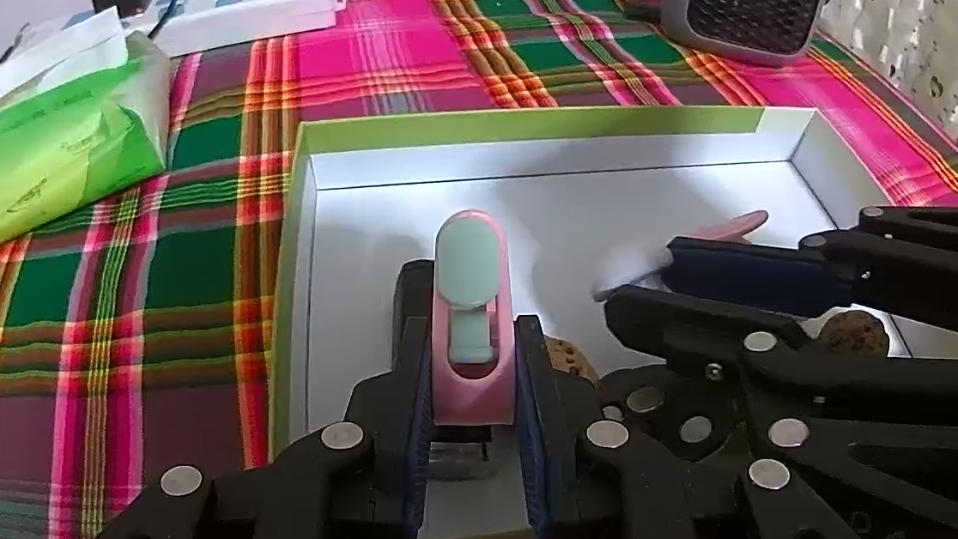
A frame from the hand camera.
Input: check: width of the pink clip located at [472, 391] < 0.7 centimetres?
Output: No
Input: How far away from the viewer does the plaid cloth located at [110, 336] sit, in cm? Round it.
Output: 16 centimetres
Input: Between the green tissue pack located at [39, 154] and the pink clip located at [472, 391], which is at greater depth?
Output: The green tissue pack
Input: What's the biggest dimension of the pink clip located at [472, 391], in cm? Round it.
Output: 5 centimetres
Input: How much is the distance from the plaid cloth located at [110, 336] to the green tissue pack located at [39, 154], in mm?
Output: 98 millimetres
